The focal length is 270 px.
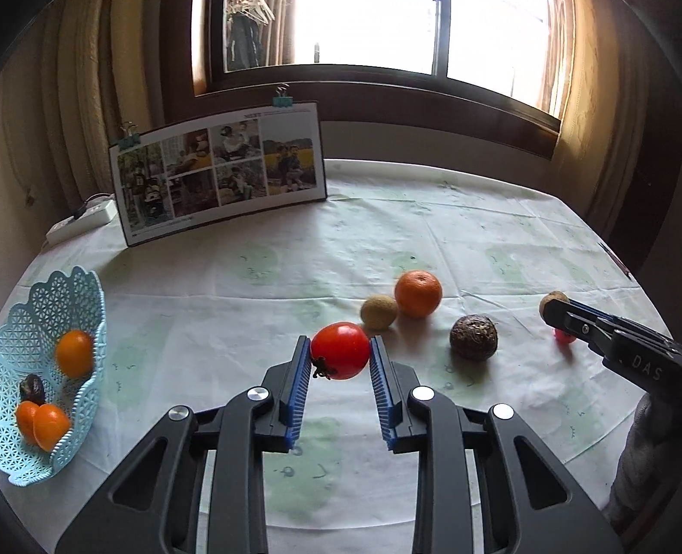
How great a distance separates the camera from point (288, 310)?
21.0 cm

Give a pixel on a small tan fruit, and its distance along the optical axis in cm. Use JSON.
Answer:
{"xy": [378, 312], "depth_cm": 19.1}

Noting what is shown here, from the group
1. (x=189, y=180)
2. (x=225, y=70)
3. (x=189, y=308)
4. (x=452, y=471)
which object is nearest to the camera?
(x=452, y=471)

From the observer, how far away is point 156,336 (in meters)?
0.179

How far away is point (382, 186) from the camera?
1.310ft

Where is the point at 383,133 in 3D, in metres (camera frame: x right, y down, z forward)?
(0.117, -0.388, 0.637)

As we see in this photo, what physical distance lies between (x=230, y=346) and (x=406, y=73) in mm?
853

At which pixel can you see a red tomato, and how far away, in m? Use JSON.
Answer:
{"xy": [339, 349], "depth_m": 0.107}

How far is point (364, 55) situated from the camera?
64.7 centimetres

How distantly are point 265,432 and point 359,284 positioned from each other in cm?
18.2

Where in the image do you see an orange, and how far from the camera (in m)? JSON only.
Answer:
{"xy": [418, 293], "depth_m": 0.195}

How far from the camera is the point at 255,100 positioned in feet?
1.863

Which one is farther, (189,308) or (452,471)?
(189,308)

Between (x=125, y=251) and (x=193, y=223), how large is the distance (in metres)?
0.107

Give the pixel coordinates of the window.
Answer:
[371,29]

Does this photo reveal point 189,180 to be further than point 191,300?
Yes

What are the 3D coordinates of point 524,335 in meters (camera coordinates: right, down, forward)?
(0.166, 0.052, 0.194)

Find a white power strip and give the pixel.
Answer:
[82, 220]

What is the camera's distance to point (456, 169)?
0.697m

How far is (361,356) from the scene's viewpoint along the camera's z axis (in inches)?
4.28

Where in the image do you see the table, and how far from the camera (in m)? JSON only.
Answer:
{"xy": [427, 220], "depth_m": 0.329}

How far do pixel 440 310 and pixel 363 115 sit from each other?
61.1 centimetres

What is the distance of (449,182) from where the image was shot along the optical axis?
42.8cm
